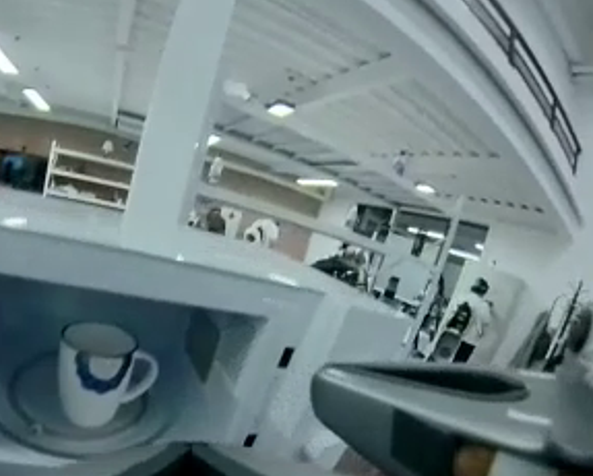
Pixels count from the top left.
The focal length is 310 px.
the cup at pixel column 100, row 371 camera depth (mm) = 211
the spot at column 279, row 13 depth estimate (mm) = 2061
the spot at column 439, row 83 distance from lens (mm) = 2043
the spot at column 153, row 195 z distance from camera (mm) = 1116
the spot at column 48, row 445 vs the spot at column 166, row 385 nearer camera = spot at column 48, row 445
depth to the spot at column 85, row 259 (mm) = 164
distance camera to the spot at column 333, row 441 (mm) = 259
